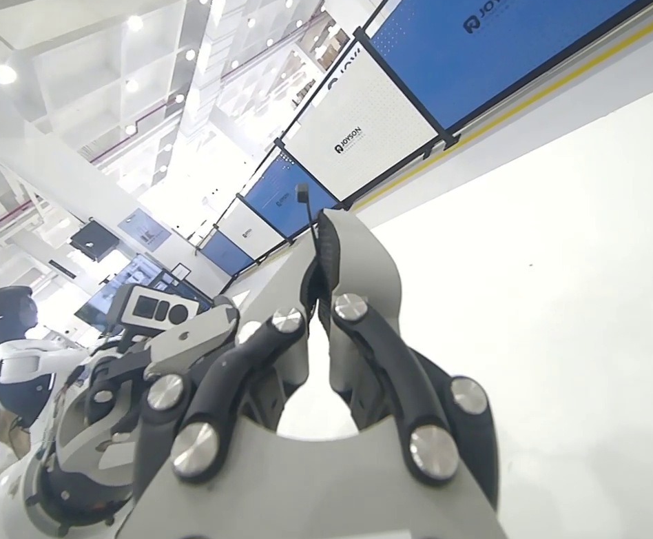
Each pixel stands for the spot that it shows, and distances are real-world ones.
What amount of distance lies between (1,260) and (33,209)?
844mm

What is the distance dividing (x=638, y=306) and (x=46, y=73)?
15.777 ft

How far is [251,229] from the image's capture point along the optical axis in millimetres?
3440

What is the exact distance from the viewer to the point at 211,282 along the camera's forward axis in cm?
399.5

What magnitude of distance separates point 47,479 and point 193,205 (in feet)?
17.307

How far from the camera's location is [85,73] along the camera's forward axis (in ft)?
11.412

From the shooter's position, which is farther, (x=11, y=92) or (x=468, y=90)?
(x=11, y=92)

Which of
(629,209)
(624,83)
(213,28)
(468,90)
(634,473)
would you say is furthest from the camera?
(213,28)

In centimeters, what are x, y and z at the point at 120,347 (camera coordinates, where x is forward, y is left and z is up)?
(26.8, 16.6, -6.0)

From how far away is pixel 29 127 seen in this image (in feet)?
10.277

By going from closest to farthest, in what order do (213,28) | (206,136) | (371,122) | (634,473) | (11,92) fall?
(634,473) < (371,122) < (11,92) < (213,28) < (206,136)

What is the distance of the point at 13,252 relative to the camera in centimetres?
437.2

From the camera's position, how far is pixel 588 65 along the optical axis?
4.308ft

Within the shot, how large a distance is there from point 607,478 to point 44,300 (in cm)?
587.3

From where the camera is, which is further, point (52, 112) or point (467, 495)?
point (52, 112)

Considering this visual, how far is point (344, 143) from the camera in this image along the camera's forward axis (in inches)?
89.79

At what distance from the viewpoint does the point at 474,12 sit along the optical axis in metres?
1.396

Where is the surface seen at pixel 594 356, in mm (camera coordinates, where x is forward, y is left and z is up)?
(215, -189, -59)

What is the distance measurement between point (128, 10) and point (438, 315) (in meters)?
4.252

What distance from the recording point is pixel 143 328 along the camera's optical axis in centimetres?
27.1

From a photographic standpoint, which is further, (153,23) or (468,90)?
(153,23)

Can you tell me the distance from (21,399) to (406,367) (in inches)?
64.64

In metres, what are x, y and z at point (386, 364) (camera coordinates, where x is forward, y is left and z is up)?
(0.075, -0.014, -0.022)
